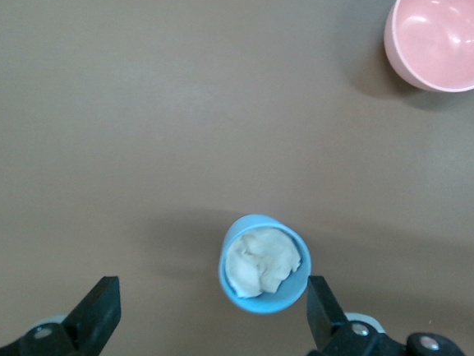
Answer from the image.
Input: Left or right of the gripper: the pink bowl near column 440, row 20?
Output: Right
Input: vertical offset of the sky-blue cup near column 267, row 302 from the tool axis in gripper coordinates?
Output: Down by 7.5 centimetres
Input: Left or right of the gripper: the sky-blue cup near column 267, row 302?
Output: Right
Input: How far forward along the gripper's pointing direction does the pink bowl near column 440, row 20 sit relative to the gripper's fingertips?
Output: 22.1 centimetres
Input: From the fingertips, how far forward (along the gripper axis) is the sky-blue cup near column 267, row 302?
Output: 11.6 centimetres
